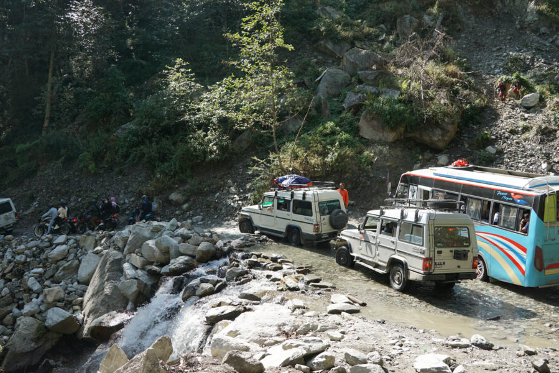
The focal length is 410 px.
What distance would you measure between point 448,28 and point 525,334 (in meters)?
22.2

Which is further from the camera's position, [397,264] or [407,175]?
[407,175]

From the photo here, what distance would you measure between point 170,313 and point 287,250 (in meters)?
4.79

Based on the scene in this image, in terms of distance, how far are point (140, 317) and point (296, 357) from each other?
647 cm

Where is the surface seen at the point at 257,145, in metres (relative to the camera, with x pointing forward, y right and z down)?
(22.04, -1.22, -2.22)

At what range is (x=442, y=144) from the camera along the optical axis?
1882 cm

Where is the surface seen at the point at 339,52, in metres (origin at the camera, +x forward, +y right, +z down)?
(26.30, 3.85, -8.66)

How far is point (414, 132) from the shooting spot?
756 inches

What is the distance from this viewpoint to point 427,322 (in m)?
8.56

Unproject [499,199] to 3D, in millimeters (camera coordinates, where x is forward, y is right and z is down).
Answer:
(10909, 5833, 353)

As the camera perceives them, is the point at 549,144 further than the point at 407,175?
Yes

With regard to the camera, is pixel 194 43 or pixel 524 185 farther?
pixel 194 43

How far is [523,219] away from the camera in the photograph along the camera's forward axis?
10142 millimetres

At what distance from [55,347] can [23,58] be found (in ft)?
81.0

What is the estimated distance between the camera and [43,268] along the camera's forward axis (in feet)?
52.2

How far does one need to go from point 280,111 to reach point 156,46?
15.5 m

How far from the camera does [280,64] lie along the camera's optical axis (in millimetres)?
26575

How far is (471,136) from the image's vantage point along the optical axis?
19130 millimetres

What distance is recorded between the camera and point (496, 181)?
11213mm

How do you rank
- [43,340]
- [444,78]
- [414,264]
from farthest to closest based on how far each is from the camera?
[444,78]
[43,340]
[414,264]

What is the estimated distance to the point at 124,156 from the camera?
79.5ft

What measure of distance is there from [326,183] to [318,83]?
11.0m

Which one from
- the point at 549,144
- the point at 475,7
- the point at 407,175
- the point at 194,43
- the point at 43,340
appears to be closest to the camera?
the point at 43,340
